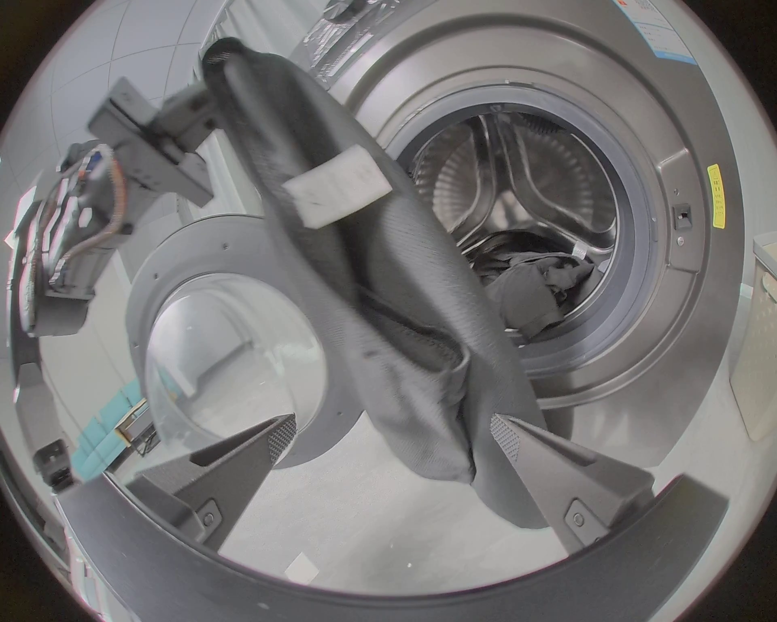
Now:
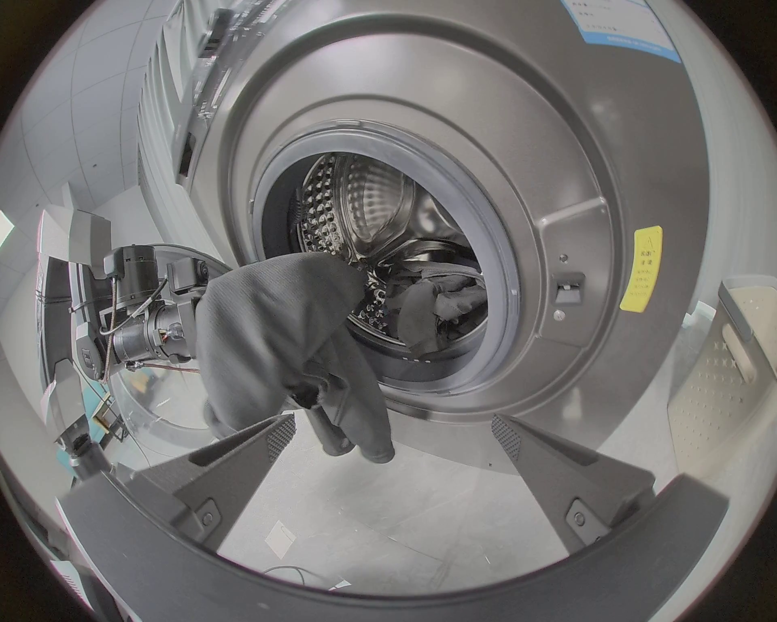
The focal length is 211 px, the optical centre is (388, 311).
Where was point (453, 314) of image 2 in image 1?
[566, 284]
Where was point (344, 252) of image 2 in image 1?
hidden
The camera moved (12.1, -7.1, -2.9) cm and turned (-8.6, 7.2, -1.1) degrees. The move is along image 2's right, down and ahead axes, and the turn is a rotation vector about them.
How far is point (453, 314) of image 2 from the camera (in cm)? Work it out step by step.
In image 1: (566, 284)
Lens distortion: too large to triangulate
Depth ≈ 28.0 cm
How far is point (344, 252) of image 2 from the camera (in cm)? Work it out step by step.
In image 1: hidden, so can't triangulate
Depth ≈ 53.9 cm
